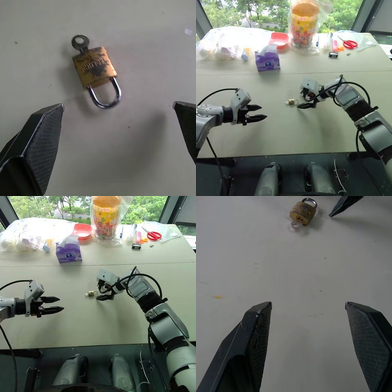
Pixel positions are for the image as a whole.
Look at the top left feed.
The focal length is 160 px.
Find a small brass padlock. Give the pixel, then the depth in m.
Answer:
(95, 67), 0.102 m

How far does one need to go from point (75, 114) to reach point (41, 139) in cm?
4.0

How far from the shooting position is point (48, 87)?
11.3cm

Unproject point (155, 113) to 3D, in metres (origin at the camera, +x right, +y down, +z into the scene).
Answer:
(0.039, 0.010, 0.108)

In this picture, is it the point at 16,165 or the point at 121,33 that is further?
the point at 121,33

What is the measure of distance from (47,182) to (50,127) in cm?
2.5

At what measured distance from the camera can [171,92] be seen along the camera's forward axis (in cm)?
11.2

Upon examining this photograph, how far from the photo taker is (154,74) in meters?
0.116

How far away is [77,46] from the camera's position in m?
0.114

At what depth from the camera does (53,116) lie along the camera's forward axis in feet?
0.280

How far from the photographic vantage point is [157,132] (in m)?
0.104

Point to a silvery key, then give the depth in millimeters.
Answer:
(80, 41), 117 millimeters

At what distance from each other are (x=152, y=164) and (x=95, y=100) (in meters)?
0.053

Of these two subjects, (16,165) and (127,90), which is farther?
(127,90)

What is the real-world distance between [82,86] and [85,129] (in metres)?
0.028

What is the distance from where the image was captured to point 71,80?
0.374 ft

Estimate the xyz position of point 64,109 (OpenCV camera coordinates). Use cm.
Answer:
(-2.2, 0.7, 10.6)

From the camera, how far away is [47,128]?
0.077 metres
